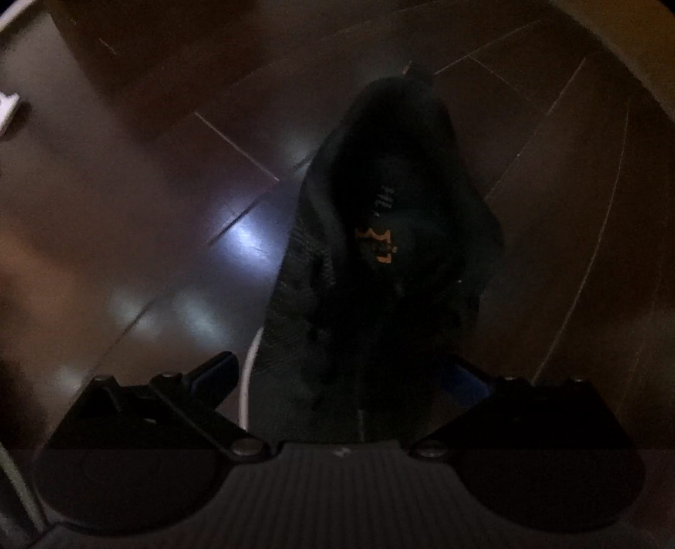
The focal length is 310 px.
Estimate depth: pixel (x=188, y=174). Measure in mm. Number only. 225
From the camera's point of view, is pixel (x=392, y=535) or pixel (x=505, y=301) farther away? pixel (x=505, y=301)
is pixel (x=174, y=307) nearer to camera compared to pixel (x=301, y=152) Yes
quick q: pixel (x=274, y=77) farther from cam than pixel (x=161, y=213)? Yes
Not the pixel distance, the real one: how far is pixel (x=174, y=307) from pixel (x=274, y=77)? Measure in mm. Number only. 226
